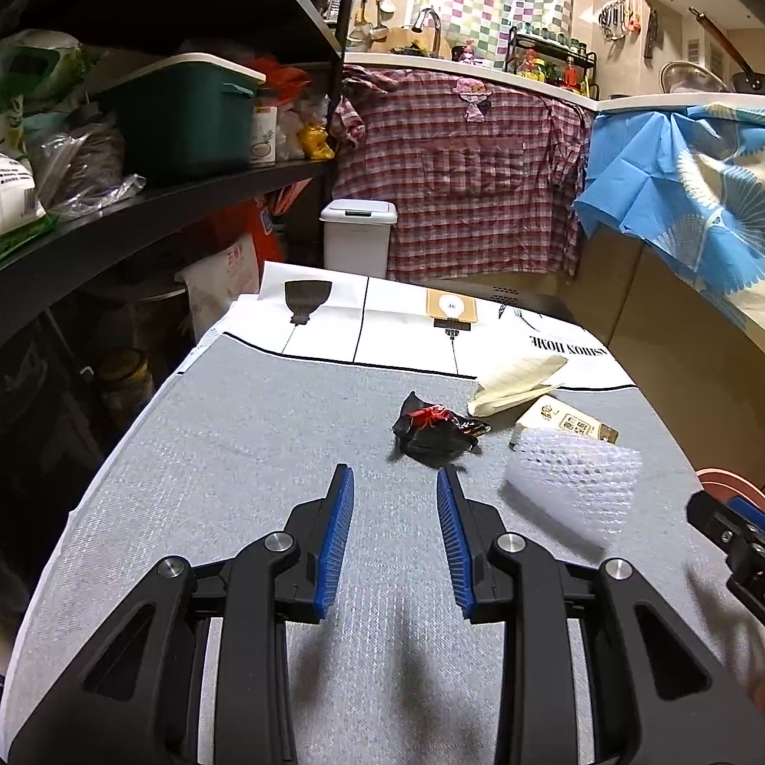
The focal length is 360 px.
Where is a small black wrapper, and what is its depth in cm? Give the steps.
Pixel: (431, 434)
Opposite edges: (397, 419), (469, 449)
Size in pixels = √((469 − 397)² + (449 − 419)²) = 78 px
Real size ≈ 5.2 cm
Depth = focal length × real size ÷ size in pixels = 360 × 5.2 ÷ 78 = 24.0 cm
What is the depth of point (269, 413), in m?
0.258
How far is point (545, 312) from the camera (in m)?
1.266
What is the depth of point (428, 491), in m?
0.222
